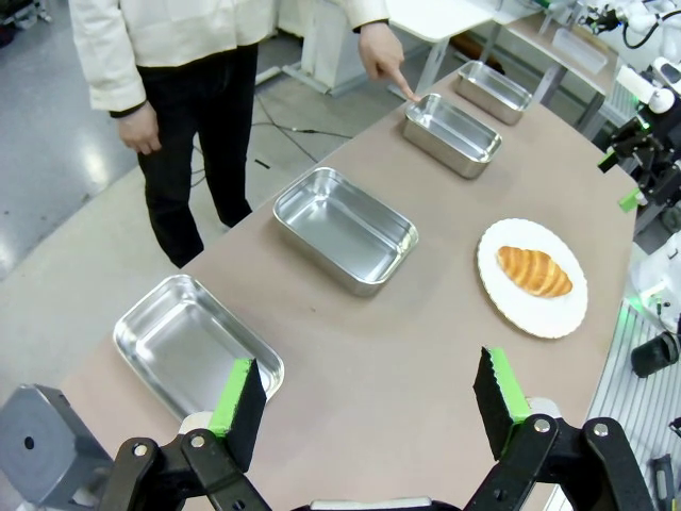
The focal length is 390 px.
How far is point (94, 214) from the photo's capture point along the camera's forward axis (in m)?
1.538

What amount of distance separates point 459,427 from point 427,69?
4.385ft

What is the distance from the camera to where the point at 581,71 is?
116.8cm

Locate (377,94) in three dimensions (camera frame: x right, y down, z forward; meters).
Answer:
(0.233, -1.052, 2.276)

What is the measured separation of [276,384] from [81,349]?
1289mm

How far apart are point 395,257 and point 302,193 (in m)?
0.163

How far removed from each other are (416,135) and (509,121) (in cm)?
29.3

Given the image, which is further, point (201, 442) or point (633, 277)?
point (633, 277)

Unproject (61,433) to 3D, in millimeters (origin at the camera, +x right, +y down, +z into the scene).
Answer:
(-682, 422, 699)

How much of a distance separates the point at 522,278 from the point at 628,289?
534 mm

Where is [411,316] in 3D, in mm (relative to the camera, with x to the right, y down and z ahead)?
(98, 76, 522)

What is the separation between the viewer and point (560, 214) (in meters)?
0.692

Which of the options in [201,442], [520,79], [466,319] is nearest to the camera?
[201,442]

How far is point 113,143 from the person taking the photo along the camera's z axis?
1758 mm

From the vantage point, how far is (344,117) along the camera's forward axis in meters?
2.096

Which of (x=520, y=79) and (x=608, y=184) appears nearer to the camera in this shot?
(x=608, y=184)

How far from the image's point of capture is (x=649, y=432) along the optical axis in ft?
2.054

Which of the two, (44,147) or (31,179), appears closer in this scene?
(31,179)

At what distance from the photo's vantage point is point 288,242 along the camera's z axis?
20.79 inches

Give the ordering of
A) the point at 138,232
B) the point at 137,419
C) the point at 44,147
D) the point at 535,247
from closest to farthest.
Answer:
the point at 137,419, the point at 535,247, the point at 138,232, the point at 44,147

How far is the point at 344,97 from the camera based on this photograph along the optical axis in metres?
2.194

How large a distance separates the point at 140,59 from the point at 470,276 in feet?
2.299

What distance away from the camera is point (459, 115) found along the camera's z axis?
28.52 inches
